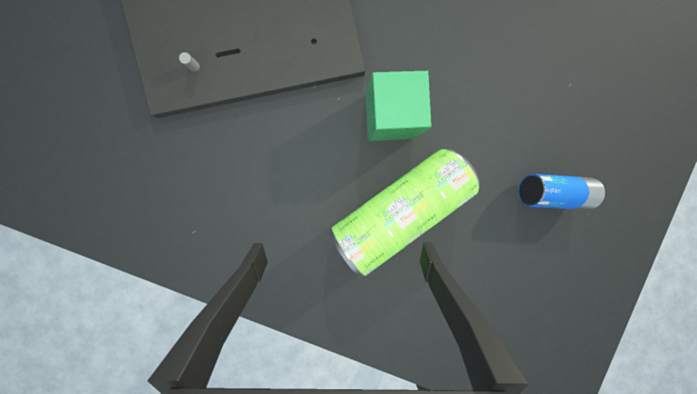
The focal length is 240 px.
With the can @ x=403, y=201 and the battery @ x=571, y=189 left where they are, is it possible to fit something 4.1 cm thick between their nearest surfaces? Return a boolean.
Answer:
true
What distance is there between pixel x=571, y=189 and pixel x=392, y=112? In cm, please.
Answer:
approx. 18.7 cm
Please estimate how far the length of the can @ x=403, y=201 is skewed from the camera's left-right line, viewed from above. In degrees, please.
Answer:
approx. 36°
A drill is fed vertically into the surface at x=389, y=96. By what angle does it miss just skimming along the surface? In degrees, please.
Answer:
approx. 90°
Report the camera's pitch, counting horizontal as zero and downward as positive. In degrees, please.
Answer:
approx. 86°
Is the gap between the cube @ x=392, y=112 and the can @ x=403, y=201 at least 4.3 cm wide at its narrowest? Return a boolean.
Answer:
false
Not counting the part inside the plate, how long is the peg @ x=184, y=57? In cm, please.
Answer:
approx. 1.4 cm
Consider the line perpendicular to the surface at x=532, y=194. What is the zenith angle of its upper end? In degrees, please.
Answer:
approx. 90°
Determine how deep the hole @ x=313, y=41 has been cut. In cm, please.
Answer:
approx. 0.6 cm
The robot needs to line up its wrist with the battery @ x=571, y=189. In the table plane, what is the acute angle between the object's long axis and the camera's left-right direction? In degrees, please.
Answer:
approx. 3°
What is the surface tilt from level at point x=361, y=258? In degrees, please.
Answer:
approx. 11°
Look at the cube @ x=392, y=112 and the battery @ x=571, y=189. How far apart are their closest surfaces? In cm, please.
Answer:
approx. 12.2 cm
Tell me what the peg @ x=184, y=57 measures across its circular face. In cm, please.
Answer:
approx. 1.0 cm
